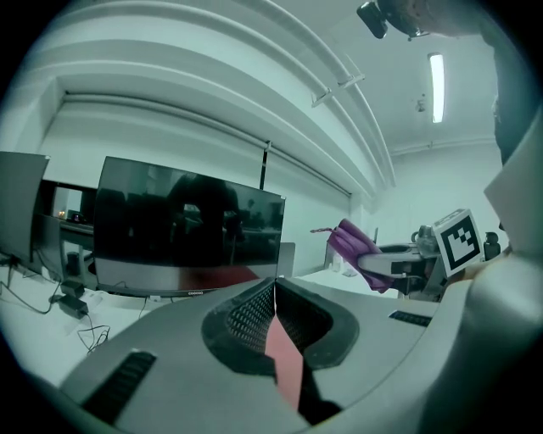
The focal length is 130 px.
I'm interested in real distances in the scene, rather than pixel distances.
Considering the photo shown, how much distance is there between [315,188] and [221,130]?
1.09 m

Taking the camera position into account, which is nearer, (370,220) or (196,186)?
(196,186)

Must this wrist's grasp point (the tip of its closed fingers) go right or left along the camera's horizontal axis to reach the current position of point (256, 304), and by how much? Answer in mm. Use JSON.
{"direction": "left", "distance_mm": 19}

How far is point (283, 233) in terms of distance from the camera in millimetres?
1111

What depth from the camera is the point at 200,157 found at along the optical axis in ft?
2.29

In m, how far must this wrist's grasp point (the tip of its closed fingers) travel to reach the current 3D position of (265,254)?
0.37

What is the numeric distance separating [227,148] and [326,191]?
1259 mm

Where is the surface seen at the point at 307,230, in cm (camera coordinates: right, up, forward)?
(36.4, -15.9, 130.9)

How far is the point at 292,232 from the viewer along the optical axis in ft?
3.85

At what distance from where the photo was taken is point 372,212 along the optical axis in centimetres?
243.3

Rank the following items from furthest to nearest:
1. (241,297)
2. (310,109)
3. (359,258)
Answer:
(310,109) > (359,258) > (241,297)

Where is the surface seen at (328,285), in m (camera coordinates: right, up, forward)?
(0.349, -0.434, 0.705)

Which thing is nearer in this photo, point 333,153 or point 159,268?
point 159,268

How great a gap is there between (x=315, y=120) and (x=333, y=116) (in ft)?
1.43

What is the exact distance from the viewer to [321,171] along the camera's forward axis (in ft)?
4.68

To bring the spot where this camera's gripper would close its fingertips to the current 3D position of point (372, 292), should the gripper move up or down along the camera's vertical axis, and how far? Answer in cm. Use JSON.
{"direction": "down", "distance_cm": 38.5}

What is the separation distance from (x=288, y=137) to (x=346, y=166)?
1.07m

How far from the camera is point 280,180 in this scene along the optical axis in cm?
109.7

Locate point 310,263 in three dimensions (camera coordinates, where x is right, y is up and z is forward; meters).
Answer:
(0.411, -0.523, 1.334)

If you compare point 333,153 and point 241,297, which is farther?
point 333,153

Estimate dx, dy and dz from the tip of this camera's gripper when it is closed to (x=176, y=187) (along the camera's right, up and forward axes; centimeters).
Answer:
(-26.5, 12.9, 17.9)

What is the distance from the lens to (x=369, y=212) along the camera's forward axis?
2292mm

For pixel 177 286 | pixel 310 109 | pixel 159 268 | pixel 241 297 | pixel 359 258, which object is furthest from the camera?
pixel 310 109

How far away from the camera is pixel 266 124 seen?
2.574 feet

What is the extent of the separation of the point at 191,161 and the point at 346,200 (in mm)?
2164

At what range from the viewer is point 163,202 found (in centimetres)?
27.1

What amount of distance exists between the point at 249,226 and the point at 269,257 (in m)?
0.15
